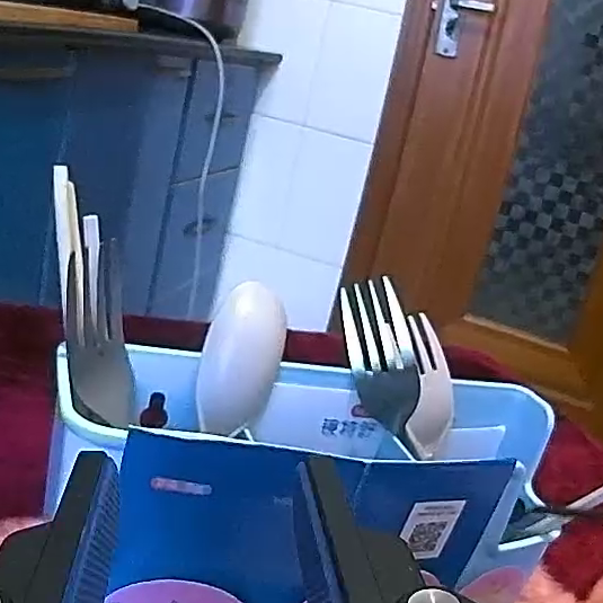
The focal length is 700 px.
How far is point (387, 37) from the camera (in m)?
1.418
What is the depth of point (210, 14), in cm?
133.1
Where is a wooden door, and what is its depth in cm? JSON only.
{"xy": [578, 29], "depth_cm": 124.7}
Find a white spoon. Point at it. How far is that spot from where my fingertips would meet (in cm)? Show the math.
Where the fingertips would meet: pixel (210, 473), depth ≈ 13.1 cm
White spoon: pixel (240, 356), depth ≈ 23.2 cm
Ahead = object depth - fingertip depth = 23.2 - 13.1 = 10.1 cm
Right of the fingertips ≈ 1.0 cm
Down from the fingertips ≈ -1.3 cm
Total distance = √(ahead² + right² + down²) = √(10.1² + 1.0² + (-1.3)²) = 10.2 cm
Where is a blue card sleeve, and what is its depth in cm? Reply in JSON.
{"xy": [218, 537], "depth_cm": 18.4}
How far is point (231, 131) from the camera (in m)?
1.463
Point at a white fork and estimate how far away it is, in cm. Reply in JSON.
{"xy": [435, 399], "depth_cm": 25.8}
